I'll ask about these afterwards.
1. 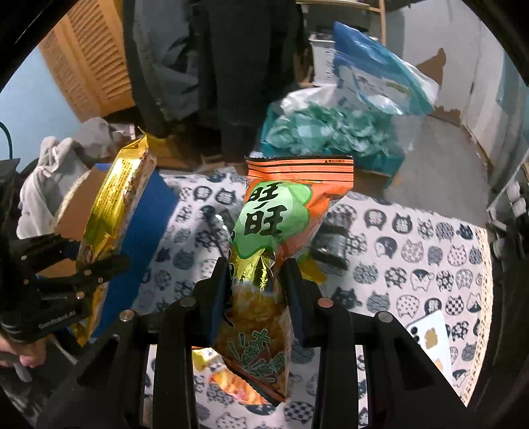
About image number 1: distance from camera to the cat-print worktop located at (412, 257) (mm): 246
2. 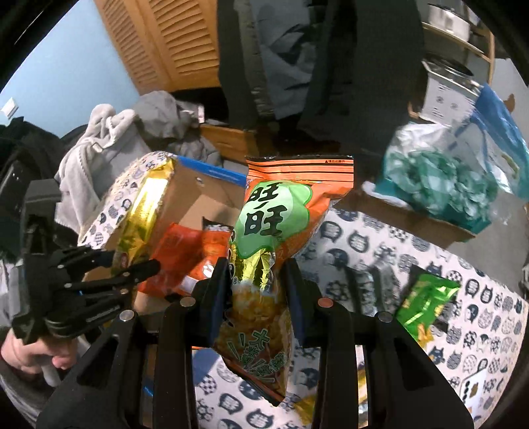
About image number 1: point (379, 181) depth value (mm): 435
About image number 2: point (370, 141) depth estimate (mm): 320
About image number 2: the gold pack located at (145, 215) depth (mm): 189
